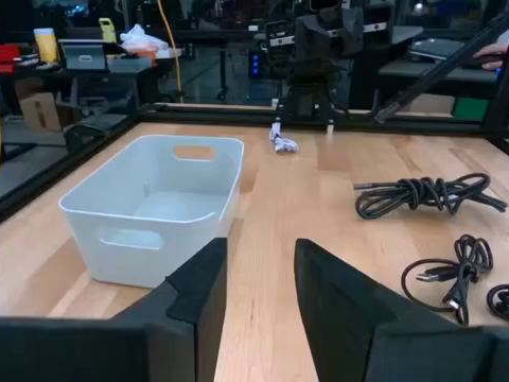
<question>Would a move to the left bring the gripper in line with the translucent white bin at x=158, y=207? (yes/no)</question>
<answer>Yes</answer>
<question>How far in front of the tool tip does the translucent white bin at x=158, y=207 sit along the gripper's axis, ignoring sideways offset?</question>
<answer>Approximately 32.8 cm</answer>
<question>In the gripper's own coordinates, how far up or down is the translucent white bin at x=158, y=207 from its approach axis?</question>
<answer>Down 11.7 cm</answer>
